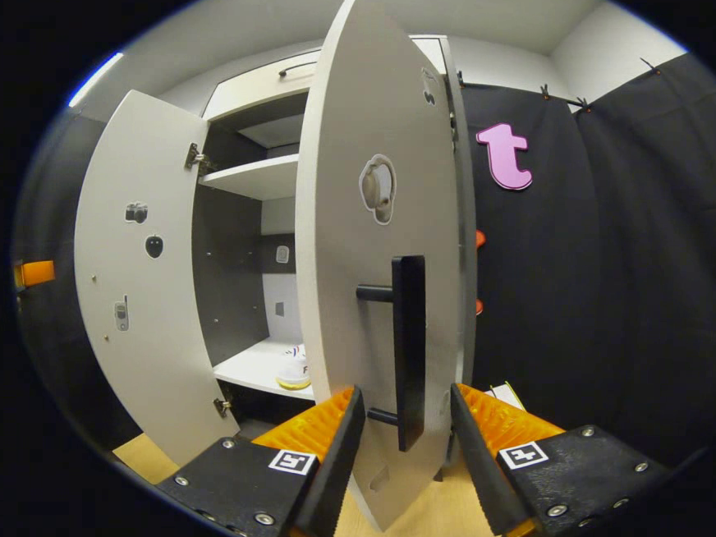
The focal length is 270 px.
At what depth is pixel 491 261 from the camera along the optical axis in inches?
27.53

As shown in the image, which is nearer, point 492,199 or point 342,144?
point 342,144

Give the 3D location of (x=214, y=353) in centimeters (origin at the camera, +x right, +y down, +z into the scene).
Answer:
(-32.9, 21.2, 49.8)

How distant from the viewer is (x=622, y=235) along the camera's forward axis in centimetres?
50.5

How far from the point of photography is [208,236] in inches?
19.67

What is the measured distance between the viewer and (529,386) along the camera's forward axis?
26.33 inches

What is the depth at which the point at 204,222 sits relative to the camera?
48.5 centimetres

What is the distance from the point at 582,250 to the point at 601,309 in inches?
9.82

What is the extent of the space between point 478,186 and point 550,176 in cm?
26.6

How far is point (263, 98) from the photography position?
0.377 m

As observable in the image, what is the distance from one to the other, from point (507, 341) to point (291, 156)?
0.804 meters

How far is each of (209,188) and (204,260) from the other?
0.177 meters

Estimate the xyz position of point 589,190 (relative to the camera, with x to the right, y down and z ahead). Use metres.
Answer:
(0.759, -0.305, 0.583)

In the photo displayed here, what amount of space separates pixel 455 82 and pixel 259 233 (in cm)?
62.5

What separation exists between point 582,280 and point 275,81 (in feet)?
3.361

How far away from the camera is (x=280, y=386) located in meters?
0.442

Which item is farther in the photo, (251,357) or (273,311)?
(273,311)

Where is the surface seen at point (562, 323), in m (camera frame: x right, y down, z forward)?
(0.641, 0.209, 0.633)

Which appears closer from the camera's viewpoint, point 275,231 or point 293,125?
point 293,125

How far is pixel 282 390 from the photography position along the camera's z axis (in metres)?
0.428

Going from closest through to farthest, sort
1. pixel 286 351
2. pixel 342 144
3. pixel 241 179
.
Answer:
1. pixel 342 144
2. pixel 241 179
3. pixel 286 351

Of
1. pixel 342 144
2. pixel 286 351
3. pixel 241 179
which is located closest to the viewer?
pixel 342 144

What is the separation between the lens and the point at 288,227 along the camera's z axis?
0.688 metres
